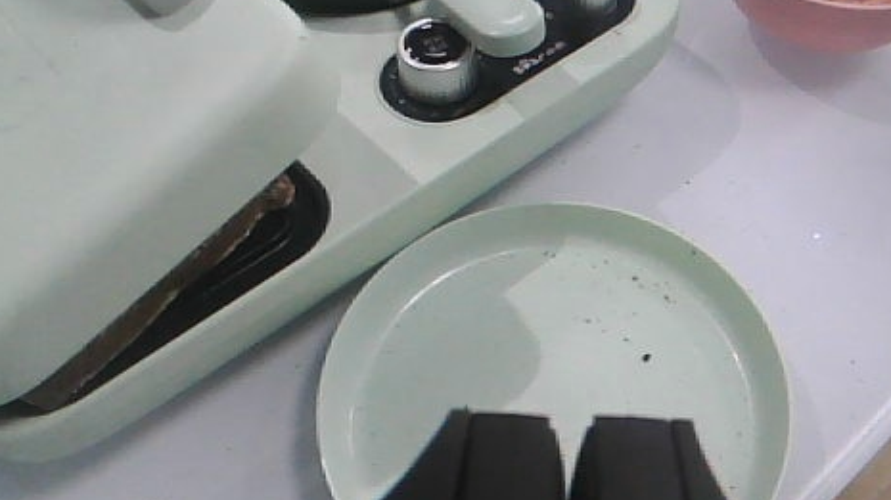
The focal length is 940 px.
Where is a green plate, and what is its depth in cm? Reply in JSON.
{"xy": [568, 313], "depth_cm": 40.6}
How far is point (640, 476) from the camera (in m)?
0.100
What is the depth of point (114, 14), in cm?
31.4
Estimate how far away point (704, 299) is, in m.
0.409
